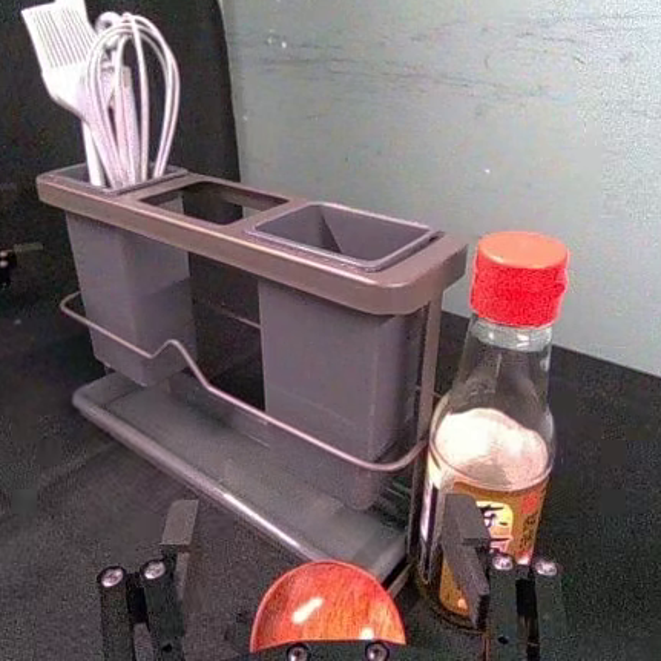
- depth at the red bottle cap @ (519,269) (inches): 7
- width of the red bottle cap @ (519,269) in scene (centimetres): 3
